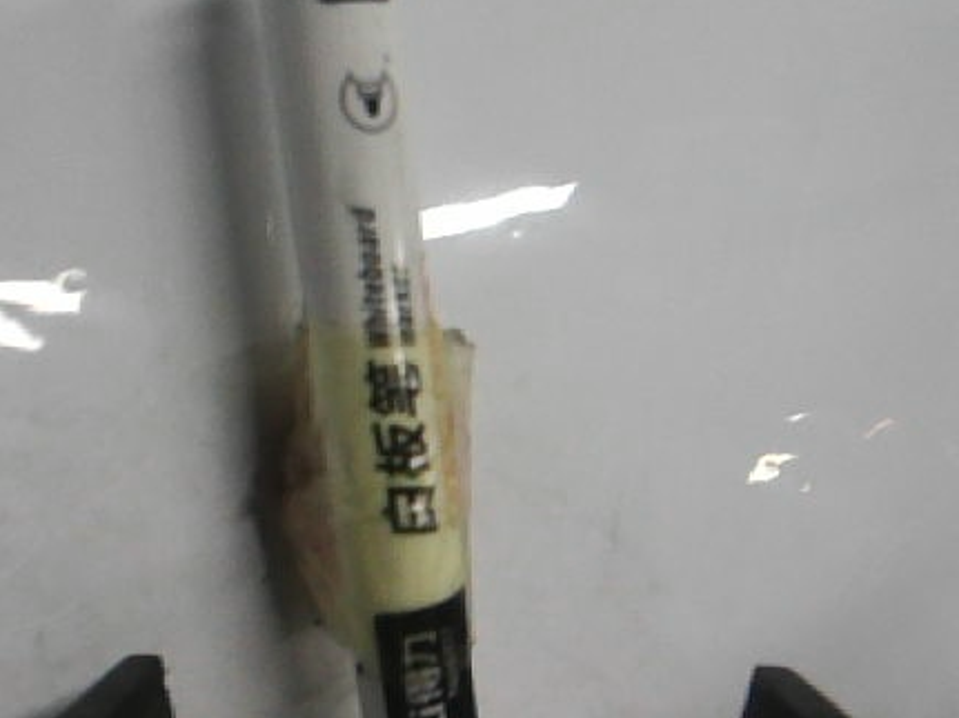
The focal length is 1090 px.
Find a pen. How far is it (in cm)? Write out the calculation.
Position in the image: (383, 392)
Opposite edges: (326, 473), (459, 459)
Span in pixels = √((459 - 326)² + (473 - 459)²) = 134 px
Actual span ≈ 1.6 cm
Depth = focal length · actual span / span in pixels = 1090 · 1.6 / 134 = 13.0 cm
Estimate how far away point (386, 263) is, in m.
0.12
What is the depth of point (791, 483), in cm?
22.2
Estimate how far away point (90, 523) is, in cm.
13.4
